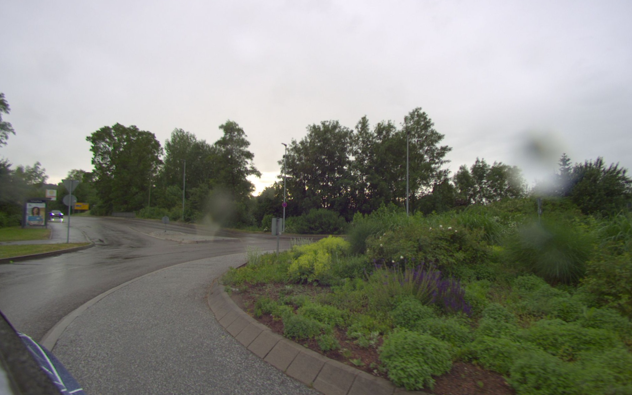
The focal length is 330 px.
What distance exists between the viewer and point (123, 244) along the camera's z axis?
840 inches

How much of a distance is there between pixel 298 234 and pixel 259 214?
41.5ft

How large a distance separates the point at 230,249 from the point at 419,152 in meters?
21.8

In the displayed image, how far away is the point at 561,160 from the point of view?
113ft

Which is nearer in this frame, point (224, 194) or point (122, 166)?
point (224, 194)

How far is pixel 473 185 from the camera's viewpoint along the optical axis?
41.0 metres

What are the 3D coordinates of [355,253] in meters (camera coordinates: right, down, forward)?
(1.09, 1.53, 9.28)

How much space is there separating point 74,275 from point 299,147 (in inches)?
1204

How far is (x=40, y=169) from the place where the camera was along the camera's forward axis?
41118 mm

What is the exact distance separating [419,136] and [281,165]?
47.6 ft

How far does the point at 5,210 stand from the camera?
1215 inches

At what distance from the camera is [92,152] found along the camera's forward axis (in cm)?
6997

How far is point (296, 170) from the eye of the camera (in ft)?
112

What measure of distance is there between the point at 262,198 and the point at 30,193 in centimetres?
2918

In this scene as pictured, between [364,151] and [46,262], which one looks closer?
[46,262]

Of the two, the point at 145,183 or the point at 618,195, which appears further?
the point at 145,183

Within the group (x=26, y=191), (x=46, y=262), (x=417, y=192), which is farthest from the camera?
(x=26, y=191)

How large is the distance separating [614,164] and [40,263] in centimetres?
4532

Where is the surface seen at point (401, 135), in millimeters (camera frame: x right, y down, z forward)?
(8089, -5737, 31488)

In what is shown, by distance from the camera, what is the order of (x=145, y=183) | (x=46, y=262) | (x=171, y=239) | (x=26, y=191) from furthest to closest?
(x=145, y=183) → (x=26, y=191) → (x=171, y=239) → (x=46, y=262)

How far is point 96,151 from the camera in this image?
221ft

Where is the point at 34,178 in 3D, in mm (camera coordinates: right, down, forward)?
(-34911, -2274, 40588)

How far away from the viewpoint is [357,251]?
901 cm
